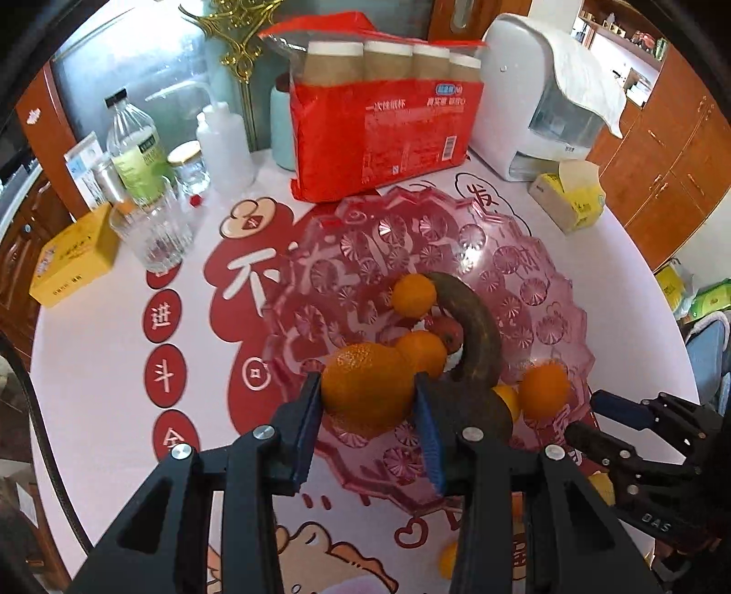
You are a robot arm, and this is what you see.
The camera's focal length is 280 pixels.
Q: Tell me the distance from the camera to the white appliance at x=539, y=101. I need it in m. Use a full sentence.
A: The white appliance at x=539, y=101 lies at roughly 0.246 m from the camera.
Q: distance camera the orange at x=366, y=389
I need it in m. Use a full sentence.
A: The orange at x=366, y=389 lies at roughly 0.100 m from the camera.
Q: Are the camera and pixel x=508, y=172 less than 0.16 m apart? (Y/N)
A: N.
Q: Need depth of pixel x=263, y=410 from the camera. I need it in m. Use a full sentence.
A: Measured from the camera, pixel x=263, y=410 is 0.217 m away.
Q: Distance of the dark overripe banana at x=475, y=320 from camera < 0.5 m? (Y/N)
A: Y.
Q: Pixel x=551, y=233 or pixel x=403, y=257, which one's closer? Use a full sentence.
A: Between pixel x=551, y=233 and pixel x=403, y=257, the nearer to the camera turns out to be pixel x=403, y=257.
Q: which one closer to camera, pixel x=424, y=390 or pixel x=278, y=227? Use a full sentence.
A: Pixel x=424, y=390 and pixel x=278, y=227 differ in depth, and the closer of them is pixel x=424, y=390.
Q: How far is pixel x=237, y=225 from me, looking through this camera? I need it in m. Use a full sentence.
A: In this image, the depth of pixel x=237, y=225 is roughly 0.307 m.
